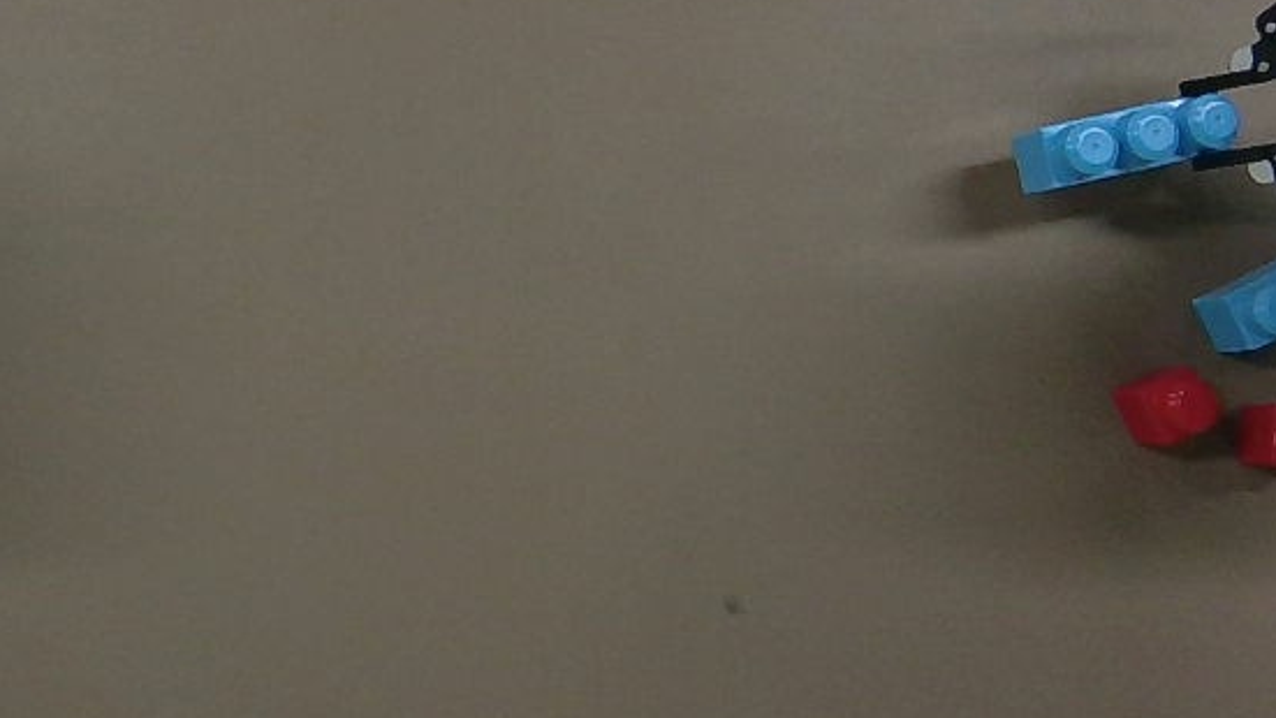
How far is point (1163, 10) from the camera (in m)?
0.875
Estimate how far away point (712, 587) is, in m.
0.837
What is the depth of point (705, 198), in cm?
85.5
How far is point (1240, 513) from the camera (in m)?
0.842
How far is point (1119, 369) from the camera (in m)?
0.845
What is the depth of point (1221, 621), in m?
0.839
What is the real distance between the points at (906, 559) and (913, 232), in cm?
17.4
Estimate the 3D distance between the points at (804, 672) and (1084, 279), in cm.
25.8
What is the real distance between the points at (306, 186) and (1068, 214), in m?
0.410
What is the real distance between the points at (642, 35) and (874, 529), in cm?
29.2
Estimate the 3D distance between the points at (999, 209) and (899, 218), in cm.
5.3
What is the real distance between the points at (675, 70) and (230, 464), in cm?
32.1
